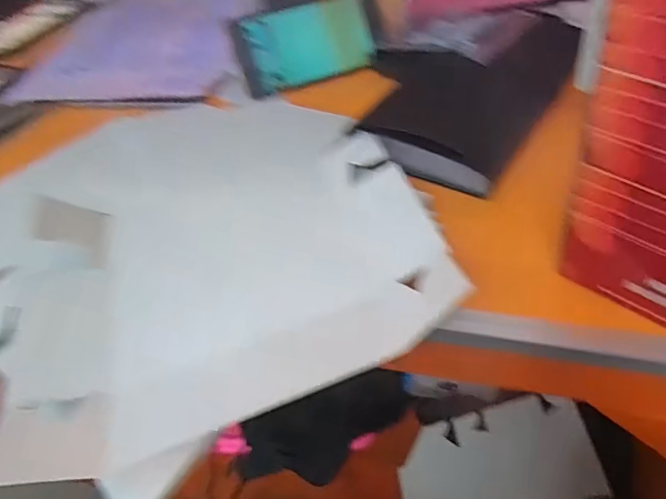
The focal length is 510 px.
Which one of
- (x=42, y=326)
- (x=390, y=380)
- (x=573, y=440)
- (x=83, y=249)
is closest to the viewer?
(x=42, y=326)

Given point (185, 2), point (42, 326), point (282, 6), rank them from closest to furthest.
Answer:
1. point (42, 326)
2. point (282, 6)
3. point (185, 2)

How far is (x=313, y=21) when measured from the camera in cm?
56.1

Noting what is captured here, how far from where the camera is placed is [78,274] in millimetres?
392

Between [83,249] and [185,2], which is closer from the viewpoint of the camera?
[83,249]

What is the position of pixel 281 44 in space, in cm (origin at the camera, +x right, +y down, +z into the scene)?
(-5.0, -21.6, 55.7)

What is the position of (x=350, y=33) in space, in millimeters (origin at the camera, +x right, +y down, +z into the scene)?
(22, -238, 574)

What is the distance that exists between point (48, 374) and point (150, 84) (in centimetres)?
37.1

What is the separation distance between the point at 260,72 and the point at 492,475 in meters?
0.77

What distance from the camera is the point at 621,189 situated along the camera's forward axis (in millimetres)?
260

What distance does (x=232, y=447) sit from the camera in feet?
3.24

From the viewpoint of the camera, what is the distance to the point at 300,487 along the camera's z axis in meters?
1.03

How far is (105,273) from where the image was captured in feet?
1.31

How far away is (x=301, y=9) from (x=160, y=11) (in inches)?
11.25

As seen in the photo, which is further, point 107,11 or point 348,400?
point 348,400

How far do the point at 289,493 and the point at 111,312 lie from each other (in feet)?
2.56

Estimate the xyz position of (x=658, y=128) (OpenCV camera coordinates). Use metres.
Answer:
(0.159, -0.059, 0.229)

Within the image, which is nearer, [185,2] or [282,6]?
[282,6]

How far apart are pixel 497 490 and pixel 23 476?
808 millimetres

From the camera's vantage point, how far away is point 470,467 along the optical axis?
0.90 meters

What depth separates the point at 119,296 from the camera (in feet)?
1.29

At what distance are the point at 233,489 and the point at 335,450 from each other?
0.20 meters

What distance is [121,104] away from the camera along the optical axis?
1.906ft
